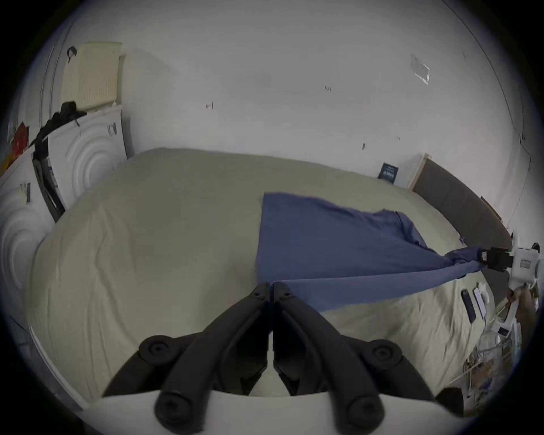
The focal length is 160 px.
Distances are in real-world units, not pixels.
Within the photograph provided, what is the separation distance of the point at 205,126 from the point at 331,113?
736 millimetres

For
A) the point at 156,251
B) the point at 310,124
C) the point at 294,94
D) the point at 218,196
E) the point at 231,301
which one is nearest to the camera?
the point at 231,301

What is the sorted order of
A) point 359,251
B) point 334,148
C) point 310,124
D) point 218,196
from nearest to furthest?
point 359,251, point 218,196, point 310,124, point 334,148

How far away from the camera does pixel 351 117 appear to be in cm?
76.2

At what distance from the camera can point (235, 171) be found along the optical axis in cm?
62.6

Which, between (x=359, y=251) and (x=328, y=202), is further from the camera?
(x=328, y=202)

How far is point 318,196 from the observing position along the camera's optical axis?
559 mm

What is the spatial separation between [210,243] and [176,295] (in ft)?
0.428

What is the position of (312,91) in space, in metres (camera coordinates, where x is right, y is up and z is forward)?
(0.221, 0.692, 0.681)

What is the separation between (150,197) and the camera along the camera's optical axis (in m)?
0.409

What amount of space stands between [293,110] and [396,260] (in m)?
0.851

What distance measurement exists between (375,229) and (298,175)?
0.396 metres

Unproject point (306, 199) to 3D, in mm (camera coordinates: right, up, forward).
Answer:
(107, 58, 500)

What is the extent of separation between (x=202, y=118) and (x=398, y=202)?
1189 millimetres

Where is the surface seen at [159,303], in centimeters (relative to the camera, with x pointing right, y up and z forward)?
(-19.3, -14.6, 20.3)

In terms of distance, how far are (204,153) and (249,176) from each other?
1.208ft

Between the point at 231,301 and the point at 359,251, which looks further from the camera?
the point at 359,251

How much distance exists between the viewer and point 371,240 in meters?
0.392

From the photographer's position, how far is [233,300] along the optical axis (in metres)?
0.241

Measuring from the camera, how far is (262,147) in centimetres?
88.8

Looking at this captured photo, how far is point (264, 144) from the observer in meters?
0.880

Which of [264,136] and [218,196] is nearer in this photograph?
[218,196]

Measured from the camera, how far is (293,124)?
80.5 centimetres
